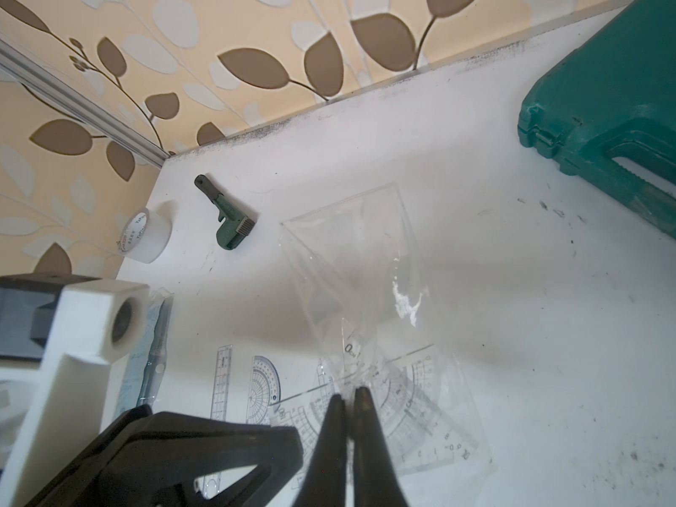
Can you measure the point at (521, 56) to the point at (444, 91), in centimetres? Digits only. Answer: 9
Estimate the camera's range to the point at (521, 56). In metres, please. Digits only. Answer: 0.33
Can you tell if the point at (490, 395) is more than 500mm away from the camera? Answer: no
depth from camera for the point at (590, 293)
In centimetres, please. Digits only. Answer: 22
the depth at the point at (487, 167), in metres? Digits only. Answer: 0.30
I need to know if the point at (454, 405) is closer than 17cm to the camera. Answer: no
